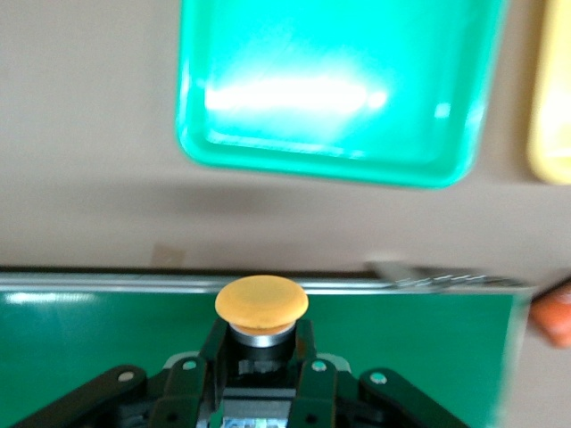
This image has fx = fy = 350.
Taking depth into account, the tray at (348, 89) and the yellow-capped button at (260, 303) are 22.5 cm apart.
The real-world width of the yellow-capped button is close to 3.9 cm.
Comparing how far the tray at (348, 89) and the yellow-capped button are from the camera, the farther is the tray.
